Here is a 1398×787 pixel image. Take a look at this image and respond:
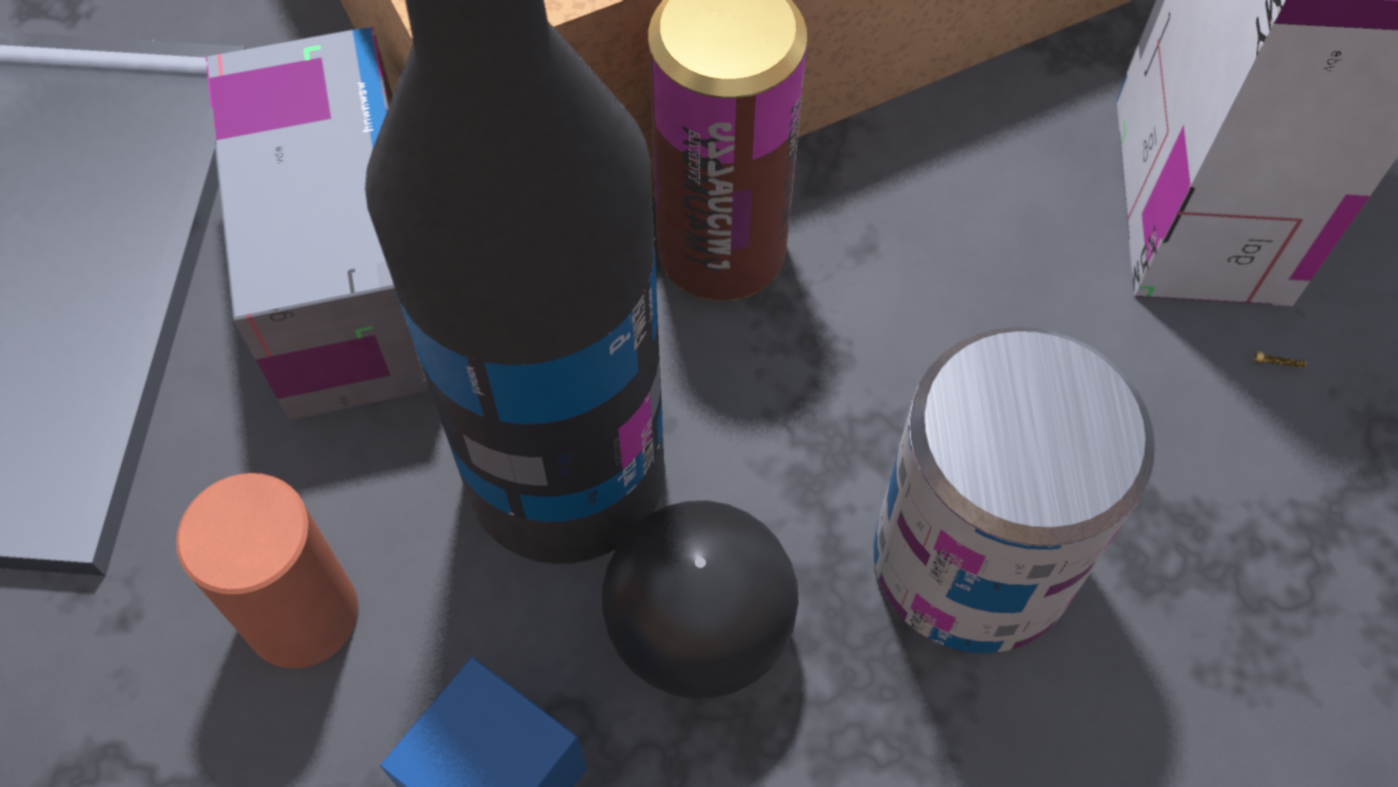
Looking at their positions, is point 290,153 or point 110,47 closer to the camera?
point 290,153

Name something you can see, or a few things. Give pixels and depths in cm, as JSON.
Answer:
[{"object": "bolt", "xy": [1277, 360], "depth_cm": 56.2}, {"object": "ball", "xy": [700, 599], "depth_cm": 45.0}]

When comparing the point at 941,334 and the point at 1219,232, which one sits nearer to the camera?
the point at 1219,232

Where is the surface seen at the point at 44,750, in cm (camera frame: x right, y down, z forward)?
(-22.6, 12.3, 49.2)

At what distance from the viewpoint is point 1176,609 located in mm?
517

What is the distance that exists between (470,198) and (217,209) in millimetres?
297

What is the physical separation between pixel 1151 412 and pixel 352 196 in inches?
12.35

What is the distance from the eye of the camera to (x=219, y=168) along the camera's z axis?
515mm

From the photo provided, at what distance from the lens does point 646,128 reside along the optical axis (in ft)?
1.844

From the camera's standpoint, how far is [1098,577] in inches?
20.57

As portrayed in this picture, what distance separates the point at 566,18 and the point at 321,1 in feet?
0.701

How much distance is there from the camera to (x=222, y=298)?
579 mm

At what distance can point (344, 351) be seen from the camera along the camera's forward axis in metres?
0.519

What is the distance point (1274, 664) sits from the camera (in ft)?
1.664

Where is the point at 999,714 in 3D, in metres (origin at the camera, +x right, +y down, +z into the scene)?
(0.105, 0.112, 0.498)

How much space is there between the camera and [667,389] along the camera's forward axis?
1.835 ft

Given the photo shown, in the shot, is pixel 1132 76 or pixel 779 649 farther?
pixel 1132 76

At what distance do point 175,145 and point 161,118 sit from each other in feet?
0.056
